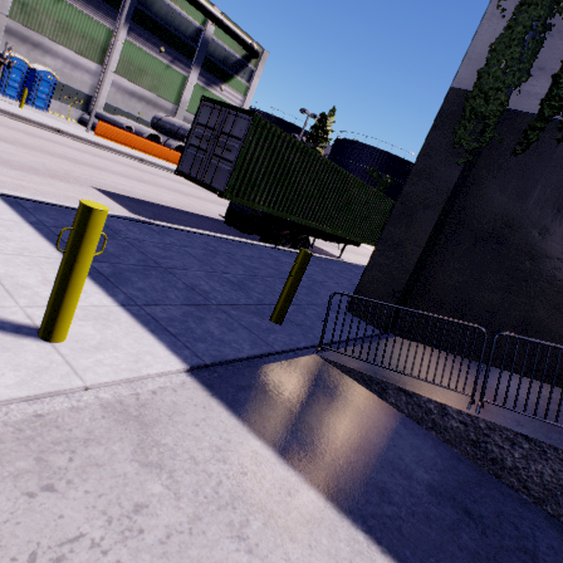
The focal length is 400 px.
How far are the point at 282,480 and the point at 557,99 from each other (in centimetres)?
788

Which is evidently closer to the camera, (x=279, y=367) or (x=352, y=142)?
(x=279, y=367)

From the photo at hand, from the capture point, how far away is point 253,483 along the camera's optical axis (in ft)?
9.36

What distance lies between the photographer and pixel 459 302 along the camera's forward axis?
25.7ft

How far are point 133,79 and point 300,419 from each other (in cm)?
4000

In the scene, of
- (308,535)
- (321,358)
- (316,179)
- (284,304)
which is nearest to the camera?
(308,535)

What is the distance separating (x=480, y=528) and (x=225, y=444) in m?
2.28

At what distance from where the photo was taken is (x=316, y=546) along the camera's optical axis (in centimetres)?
255

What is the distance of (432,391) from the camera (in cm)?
504

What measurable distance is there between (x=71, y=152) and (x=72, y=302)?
52.0ft

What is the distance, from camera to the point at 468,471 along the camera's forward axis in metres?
4.21

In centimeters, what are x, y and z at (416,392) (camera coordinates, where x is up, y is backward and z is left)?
(-134, -484, -164)

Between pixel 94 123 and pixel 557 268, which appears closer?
pixel 557 268

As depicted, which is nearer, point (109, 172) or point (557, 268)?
point (557, 268)

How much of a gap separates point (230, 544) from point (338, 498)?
1.02 m

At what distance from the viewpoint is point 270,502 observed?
2.75 metres

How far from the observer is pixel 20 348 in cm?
317

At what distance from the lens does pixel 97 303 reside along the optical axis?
4381 millimetres

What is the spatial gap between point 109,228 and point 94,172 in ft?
26.9

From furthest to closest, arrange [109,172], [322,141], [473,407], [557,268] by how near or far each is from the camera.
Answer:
[322,141] → [109,172] → [557,268] → [473,407]

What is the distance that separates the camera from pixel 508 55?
6907mm

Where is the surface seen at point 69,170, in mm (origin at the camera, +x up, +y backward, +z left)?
(3487, -12720, 6576)

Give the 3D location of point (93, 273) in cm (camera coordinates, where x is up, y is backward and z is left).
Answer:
(11, -511, 233)
